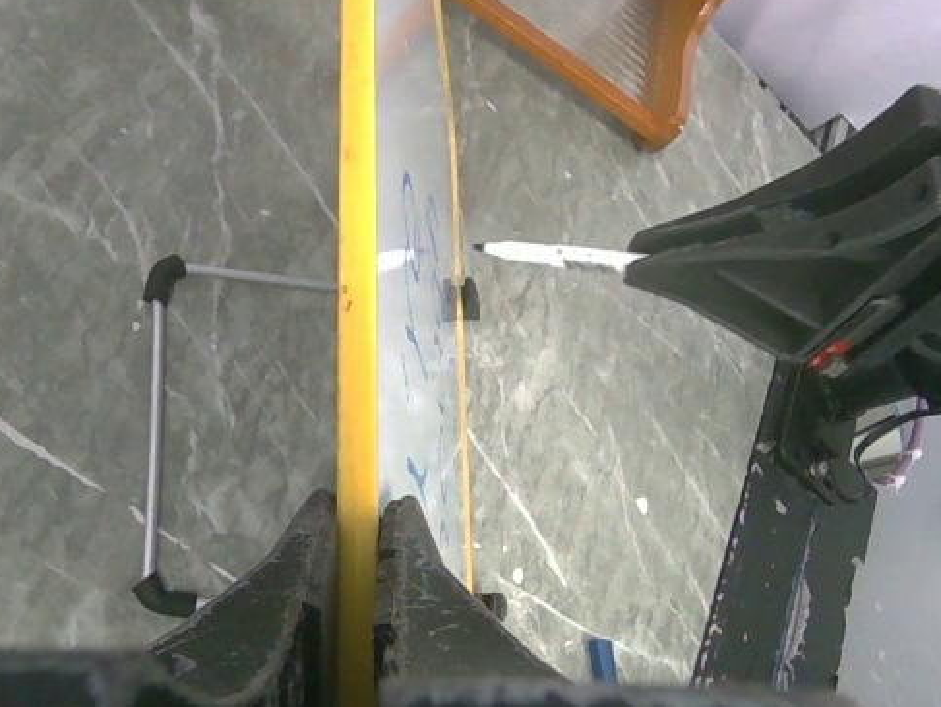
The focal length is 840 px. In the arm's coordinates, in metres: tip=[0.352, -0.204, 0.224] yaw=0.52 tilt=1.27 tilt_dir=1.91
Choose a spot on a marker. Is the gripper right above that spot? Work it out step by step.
Marker: pixel (560, 256)
Where the gripper would land: (113, 611)
Offset right in the image ≈ 0.152 m
Offset up in the image ≈ 0.153 m
Image right, in the arm's axes = (cos(yaw), sin(yaw)) = (cos(0.52), sin(0.52)) = (0.868, 0.497)
Image up, in the arm's axes = (-sin(yaw), cos(yaw)) = (-0.497, 0.868)
Move = offset right * image right + offset up * image up = 0.152 * (0.868, 0.497) + 0.153 * (-0.497, 0.868) = (0.056, 0.208) m
Target = tip + move = (0.352, -0.204) + (0.056, 0.208) = (0.408, 0.004) m
Length of the move = sqrt(0.056^2 + 0.208^2) = 0.215 m
Lined up (within 0.02 m)? 0.215 >= 0.02, so no
